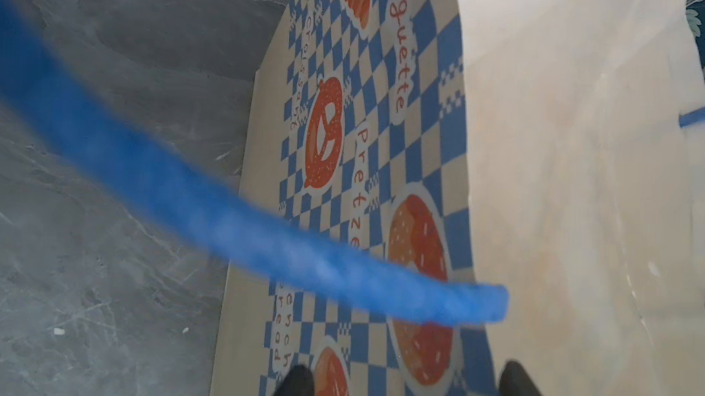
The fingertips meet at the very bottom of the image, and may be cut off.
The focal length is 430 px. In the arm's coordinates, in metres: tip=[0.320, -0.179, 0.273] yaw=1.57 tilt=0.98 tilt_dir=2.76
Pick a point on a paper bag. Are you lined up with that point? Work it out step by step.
Paper bag: pixel (466, 134)
Where the gripper would land if lowered vertically: (407, 390)
Error right in the picture ~ -0.005 m, after correcting for the viewing angle (in raw pixels, the point is right of the landing spot)
Error up in the picture ~ 0.043 m
Picture right, in the arm's axes = (cos(yaw), sin(yaw)) = (cos(1.57), sin(1.57)) = (0.001, 1.000)
Picture up, in the arm's axes = (-sin(yaw), cos(yaw)) = (-1.000, 0.001)
Move = error right * picture right + error up * picture up = -0.005 * (0.001, 1.000) + 0.043 * (-1.000, 0.001) = (-0.043, -0.005) m
Target = tip + move = (0.320, -0.179) + (-0.043, -0.005) = (0.277, -0.184) m
Length of the move = sqrt((-0.043)**2 + (-0.005)**2) = 0.043 m
Lined up (within 0.02 m)? 0.043 >= 0.02, so no
